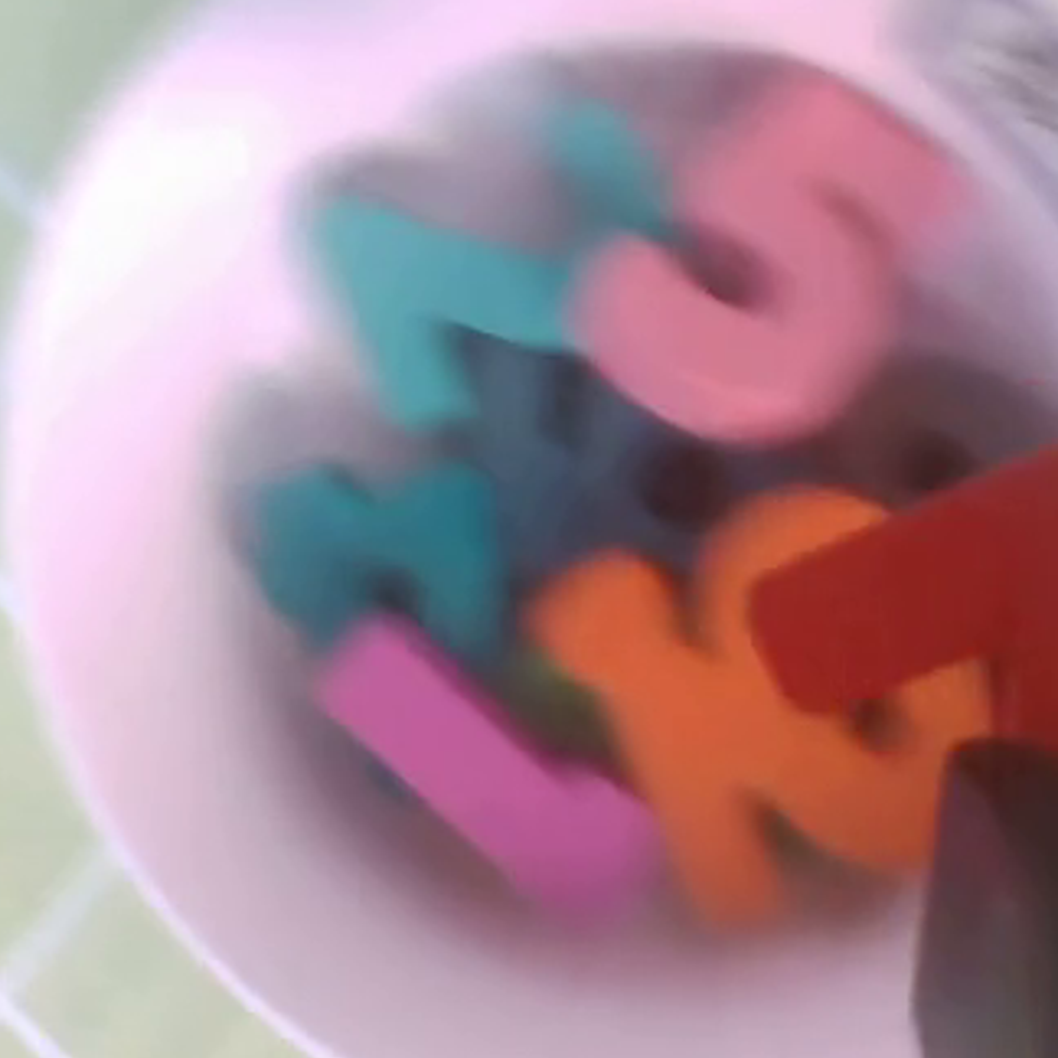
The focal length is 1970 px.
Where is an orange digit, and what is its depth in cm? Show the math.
Pixel: (755, 752)
Endpoints: (704, 561), (891, 872)
Size in the image = √((891 - 704)² + (872 - 561)²) = 363 px
Physical size ≈ 3.7 cm
Distance from the camera = focal length × physical size / size in the image = 1970 × 3.7 / 363 = 20.1 cm
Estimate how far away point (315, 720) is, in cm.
22.7
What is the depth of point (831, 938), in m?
0.202
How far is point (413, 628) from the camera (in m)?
0.221
